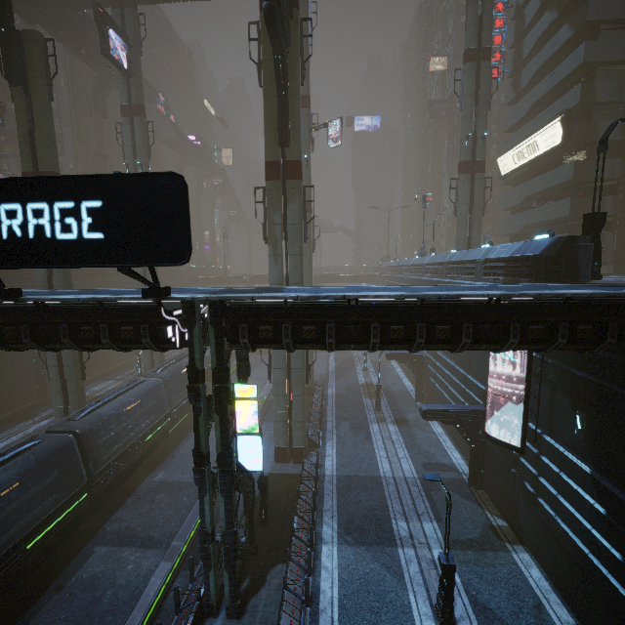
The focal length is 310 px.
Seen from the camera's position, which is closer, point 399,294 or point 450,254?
point 399,294

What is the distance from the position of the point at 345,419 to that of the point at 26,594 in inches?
809

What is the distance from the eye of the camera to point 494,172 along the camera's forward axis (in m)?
53.5

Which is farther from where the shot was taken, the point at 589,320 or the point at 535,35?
the point at 535,35

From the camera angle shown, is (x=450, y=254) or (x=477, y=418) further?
(x=450, y=254)

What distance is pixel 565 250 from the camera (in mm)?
13375

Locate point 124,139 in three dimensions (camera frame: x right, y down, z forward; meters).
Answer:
(-17.61, -16.24, 29.28)

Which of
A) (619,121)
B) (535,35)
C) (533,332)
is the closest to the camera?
(533,332)

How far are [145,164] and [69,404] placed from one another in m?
21.9

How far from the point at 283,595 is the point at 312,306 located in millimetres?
11139

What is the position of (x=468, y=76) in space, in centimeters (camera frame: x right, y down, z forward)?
(1333, -2018, 2673)

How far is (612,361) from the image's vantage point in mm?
9680

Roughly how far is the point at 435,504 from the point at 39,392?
3813 centimetres

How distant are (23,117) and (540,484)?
34.0m

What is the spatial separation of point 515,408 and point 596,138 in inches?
1016

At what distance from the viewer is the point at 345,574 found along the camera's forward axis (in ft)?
43.4

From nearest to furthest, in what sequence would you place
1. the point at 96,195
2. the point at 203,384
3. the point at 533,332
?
the point at 96,195, the point at 533,332, the point at 203,384

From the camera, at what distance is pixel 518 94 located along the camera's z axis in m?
34.4

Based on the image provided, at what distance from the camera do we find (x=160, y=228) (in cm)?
702

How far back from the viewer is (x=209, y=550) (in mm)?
11250

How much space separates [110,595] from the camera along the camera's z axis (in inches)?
536

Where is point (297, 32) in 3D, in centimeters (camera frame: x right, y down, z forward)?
(-85, -1567, 1750)

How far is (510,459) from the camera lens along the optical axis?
1534 centimetres
